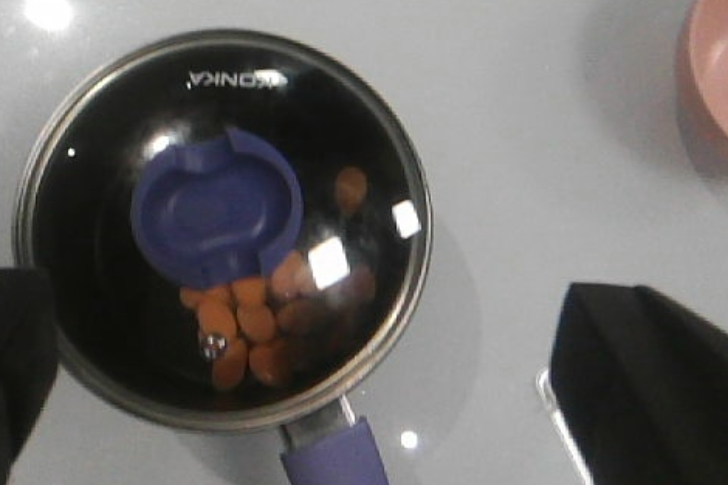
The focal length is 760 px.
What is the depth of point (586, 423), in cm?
10.0
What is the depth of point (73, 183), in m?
0.33
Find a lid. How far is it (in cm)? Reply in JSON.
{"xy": [226, 211], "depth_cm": 28.1}
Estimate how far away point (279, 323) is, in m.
0.31
